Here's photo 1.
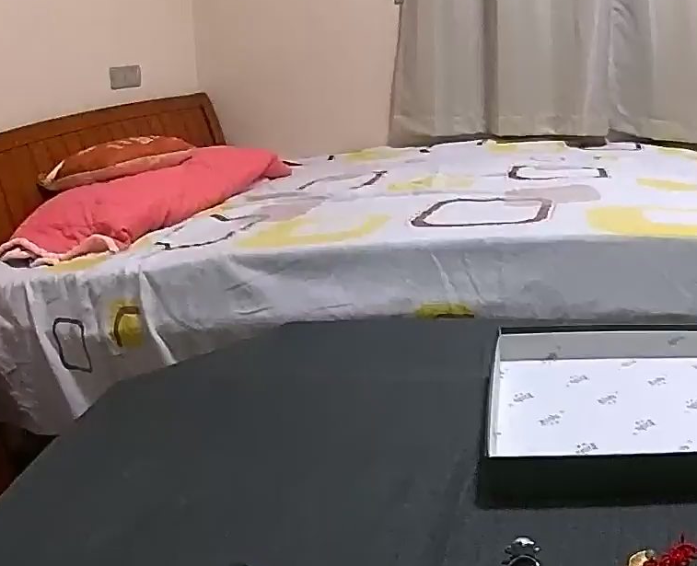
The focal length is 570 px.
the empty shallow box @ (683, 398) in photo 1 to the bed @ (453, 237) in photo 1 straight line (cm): 41
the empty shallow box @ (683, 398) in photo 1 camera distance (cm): 41
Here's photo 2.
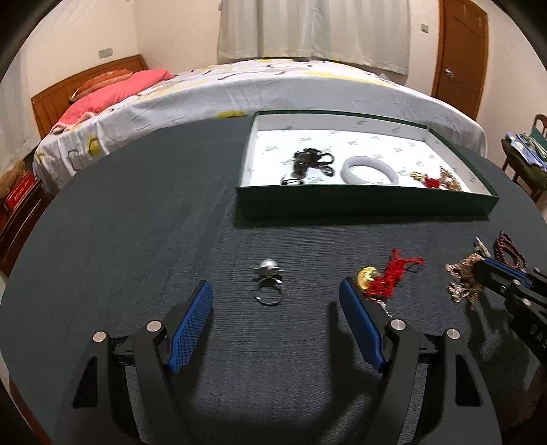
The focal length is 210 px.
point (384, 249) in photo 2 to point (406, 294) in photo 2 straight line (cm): 4
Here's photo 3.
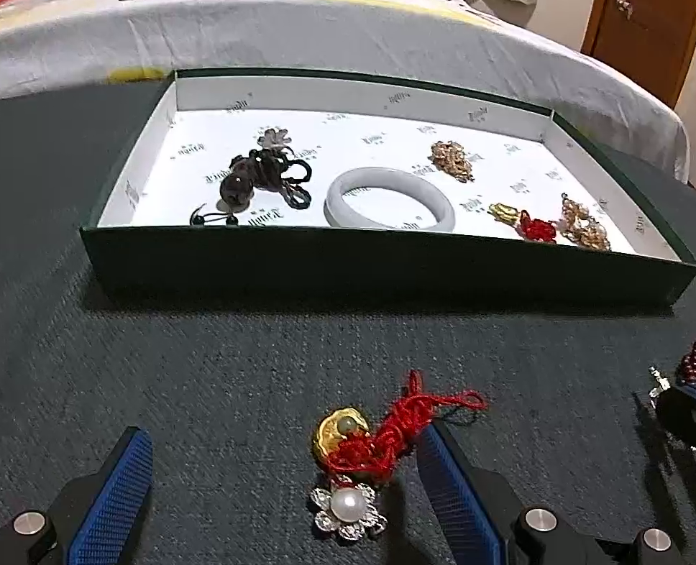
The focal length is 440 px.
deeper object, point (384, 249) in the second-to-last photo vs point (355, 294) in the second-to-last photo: point (384, 249) in the second-to-last photo
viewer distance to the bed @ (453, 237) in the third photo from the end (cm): 76
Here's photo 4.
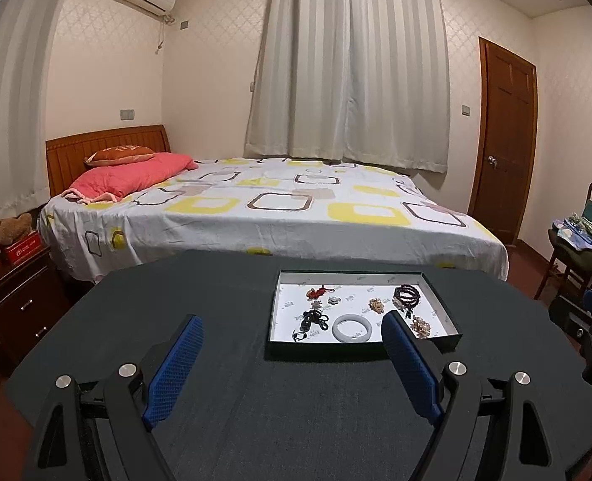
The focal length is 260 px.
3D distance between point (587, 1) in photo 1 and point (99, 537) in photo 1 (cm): 202
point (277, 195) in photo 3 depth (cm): 23
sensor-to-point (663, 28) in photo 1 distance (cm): 163
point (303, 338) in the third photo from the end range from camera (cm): 11
